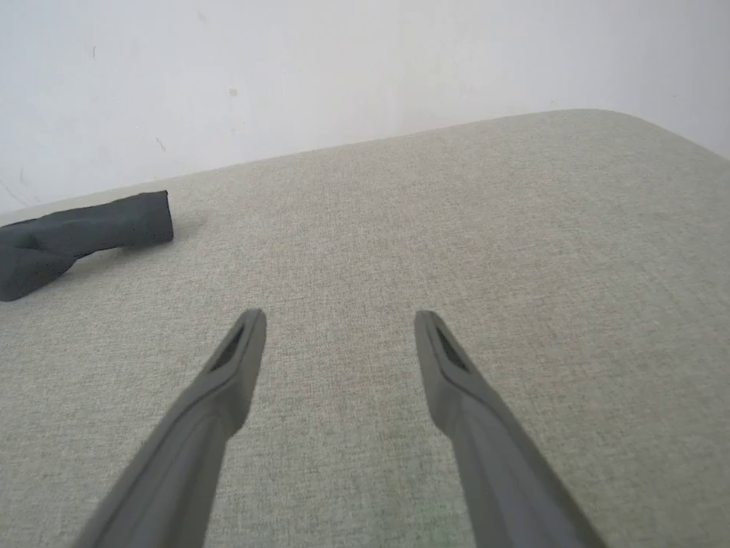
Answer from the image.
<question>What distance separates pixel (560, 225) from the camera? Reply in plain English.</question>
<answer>Pixel (560, 225) sits 22.6 cm from the camera.</answer>
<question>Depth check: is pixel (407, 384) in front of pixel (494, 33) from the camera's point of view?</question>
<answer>Yep.</answer>
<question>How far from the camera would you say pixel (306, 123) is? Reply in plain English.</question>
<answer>From the viewpoint of this photo, pixel (306, 123) is 50.9 cm away.</answer>
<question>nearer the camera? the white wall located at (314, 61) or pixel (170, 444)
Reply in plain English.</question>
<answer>Between pixel (170, 444) and the white wall located at (314, 61), the nearer to the camera turns out to be pixel (170, 444).</answer>
